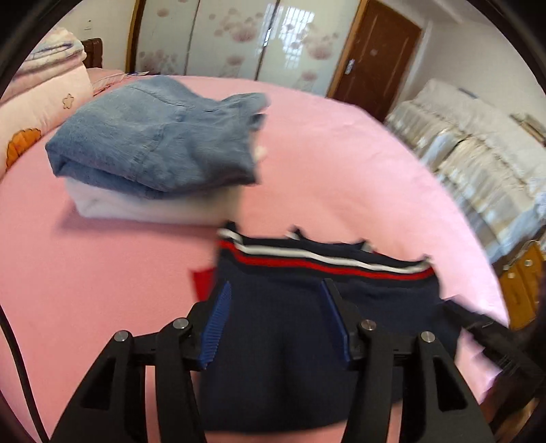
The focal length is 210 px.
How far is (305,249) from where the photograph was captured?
22.2cm

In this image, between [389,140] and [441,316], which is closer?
[441,316]

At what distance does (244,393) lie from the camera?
0.408 feet

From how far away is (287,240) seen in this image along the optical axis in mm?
226

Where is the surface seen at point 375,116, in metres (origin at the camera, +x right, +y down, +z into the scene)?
(1.435, -1.598, 2.339)

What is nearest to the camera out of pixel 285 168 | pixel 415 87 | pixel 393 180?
pixel 285 168

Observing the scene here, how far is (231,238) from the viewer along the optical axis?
0.671 feet

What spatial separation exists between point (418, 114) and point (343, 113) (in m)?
0.900

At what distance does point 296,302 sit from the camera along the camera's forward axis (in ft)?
0.606

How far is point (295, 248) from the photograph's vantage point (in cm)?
21.9

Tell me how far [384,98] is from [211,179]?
3.056 metres

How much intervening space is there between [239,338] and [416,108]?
6.441ft

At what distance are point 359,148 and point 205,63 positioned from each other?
5.806 ft

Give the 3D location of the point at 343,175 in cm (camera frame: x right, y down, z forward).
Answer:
(14.8, -11.7, 41.1)

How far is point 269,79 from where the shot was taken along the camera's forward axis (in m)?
1.577

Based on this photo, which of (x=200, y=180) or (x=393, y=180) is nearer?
(x=200, y=180)

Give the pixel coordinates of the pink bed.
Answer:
[85, 273]

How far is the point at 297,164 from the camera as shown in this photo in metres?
0.397
